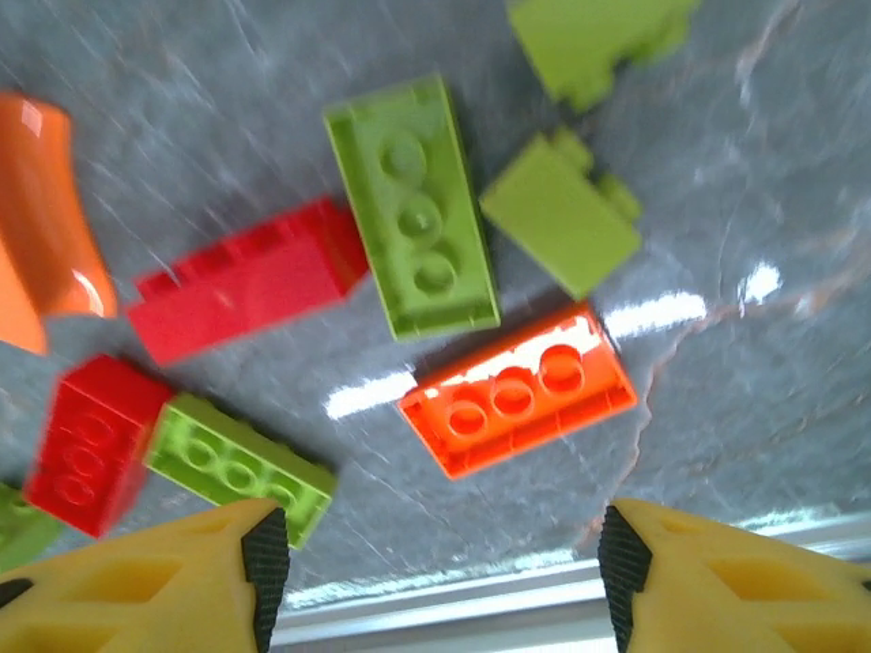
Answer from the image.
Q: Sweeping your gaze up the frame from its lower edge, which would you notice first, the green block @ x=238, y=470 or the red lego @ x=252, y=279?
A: the green block
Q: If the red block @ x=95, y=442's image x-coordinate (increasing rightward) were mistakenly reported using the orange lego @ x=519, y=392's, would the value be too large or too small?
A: too large
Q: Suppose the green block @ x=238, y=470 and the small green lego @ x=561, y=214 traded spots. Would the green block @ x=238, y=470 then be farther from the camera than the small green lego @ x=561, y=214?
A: no
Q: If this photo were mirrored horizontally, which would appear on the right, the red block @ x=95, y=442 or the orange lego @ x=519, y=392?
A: the red block
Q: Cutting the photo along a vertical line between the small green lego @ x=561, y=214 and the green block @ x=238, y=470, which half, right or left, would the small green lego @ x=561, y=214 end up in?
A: right
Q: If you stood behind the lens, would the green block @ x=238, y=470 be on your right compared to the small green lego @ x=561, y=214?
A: no
